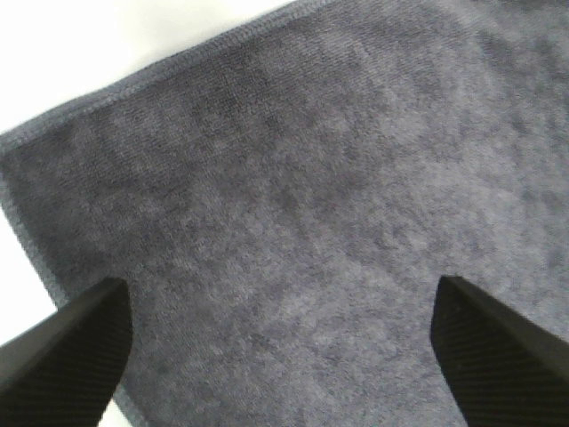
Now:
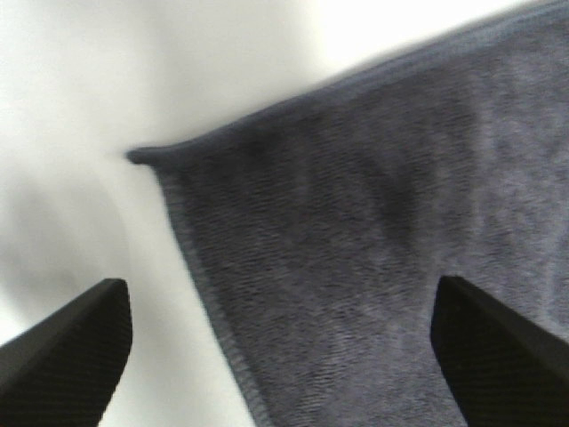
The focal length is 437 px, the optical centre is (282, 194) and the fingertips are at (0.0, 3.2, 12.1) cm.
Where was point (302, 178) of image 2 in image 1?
[103, 157]
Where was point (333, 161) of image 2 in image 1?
[129, 143]
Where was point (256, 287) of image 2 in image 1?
[77, 250]
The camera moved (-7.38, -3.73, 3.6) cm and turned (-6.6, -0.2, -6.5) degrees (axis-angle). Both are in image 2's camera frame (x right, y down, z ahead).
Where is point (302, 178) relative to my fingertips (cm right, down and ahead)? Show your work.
Match in image 1: (103, 157)
Lens distortion: small
Corrected for the turn = (103, 157) rotated by (6.6, 0.2, 6.5) degrees = (110, 85)
Disparity in x = 110 - 302 = -192 px
Pixels from centre = 110 - 282 = -172 px
Depth = (focal length × move right - pixels from centre × move ahead) / disparity = (437 × (-7.38) - (-172) × 3.6) / (-192) = (-3225.06 - (-619.2)) / (-192) = -2605.86 / (-192) = 13.6 cm
Right of the camera = (x - centre x) × depth / focal length = (302 - 282) × 13.6 / 437 = 0.6 cm
Down from the camera = (y - centre y) × depth / focal length = (178 - 194) × 13.6 / 437 = -0.5 cm
From the fingertips = (right, down, depth) - fingertips = (0.6, -0.5, 13.6) - (0.0, 3.2, 12.1) = (0.6, -3.7, 1.5) cm
Between the fingers? no
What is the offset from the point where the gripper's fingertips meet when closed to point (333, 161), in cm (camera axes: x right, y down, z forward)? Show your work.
Match in image 1: (129, 143)
Lens distortion: small
Corrected for the turn = (129, 143) rotated by (6.6, 0.2, 6.5) degrees = (137, 74)
Disparity in x = 137 - 333 = -196 px
Pixels from centre = 137 - 282 = -145 px
Depth = (focal length × move right - pixels from centre × move ahead) / disparity = (437 × (-7.38) - (-145) × 3.6) / (-196) = (-3225.06 - (-522)) / (-196) = -2703.06 / (-196) = 13.8 cm
Right of the camera = (x - centre x) × depth / focal length = (333 - 282) × 13.8 / 437 = 1.6 cm
Down from the camera = (y - centre y) × depth / focal length = (161 - 194) × 13.8 / 437 = -1.0 cm
From the fingertips = (right, down, depth) - fingertips = (1.6, -1.0, 13.8) - (0.0, 3.2, 12.1) = (1.6, -4.2, 1.7) cm
Between the fingers? no
